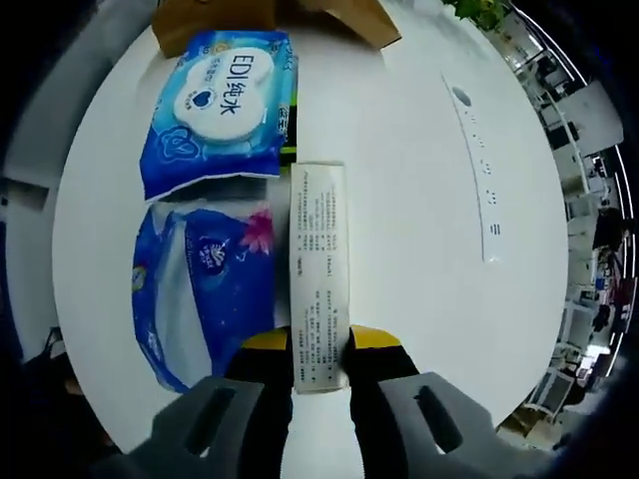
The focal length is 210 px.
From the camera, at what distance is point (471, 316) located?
18.5cm

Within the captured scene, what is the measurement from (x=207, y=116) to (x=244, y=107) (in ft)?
0.09

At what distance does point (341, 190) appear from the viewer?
104mm

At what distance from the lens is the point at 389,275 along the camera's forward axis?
169 millimetres

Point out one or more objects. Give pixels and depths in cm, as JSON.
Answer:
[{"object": "white carton", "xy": [319, 269], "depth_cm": 9.7}]

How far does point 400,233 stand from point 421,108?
0.527ft

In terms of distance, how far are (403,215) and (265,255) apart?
125 millimetres

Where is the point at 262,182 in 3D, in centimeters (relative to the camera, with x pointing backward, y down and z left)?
(-15.6, -4.2, 4.6)

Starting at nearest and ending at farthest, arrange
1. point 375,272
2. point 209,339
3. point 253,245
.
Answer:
point 209,339 → point 253,245 → point 375,272

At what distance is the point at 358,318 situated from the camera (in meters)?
0.16

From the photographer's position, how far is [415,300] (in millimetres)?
172

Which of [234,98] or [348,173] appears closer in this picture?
[234,98]

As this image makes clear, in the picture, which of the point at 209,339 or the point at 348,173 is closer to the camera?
the point at 209,339

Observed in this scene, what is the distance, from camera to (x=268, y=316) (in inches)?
4.31

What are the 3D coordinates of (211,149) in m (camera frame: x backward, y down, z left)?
(-0.114, -0.056, 0.071)

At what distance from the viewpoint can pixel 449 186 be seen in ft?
0.63

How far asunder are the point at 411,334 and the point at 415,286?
47 millimetres

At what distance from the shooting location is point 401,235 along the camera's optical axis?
17.5 centimetres
